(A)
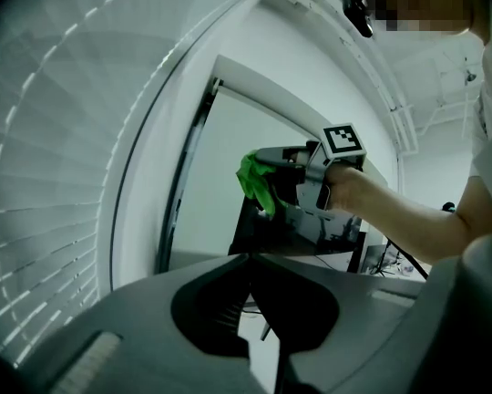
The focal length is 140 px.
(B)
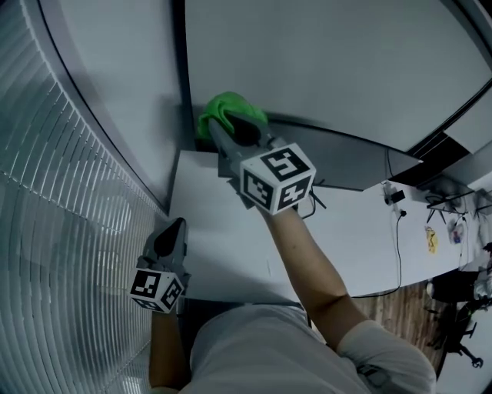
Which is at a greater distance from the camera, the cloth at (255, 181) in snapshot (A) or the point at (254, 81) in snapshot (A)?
The point at (254, 81) in snapshot (A)

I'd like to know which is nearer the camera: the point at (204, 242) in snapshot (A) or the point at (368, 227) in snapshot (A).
The point at (204, 242) in snapshot (A)

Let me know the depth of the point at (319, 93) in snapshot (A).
717 millimeters

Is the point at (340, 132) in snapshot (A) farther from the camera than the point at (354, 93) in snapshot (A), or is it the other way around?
The point at (354, 93) in snapshot (A)

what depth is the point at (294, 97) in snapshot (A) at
630 millimeters

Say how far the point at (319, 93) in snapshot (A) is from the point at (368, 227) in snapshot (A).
1655 millimeters

